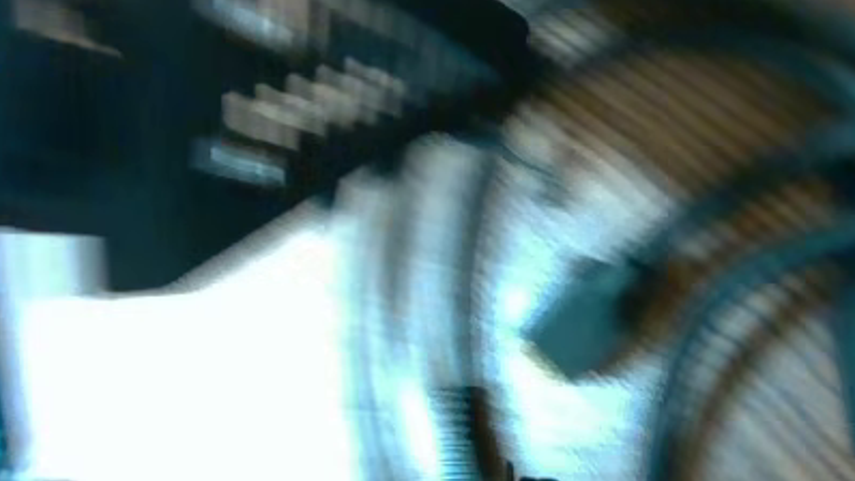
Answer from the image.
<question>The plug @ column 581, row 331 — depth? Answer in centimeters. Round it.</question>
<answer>~13 centimeters</answer>
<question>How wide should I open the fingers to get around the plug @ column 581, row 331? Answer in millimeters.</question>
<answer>~16 millimeters</answer>
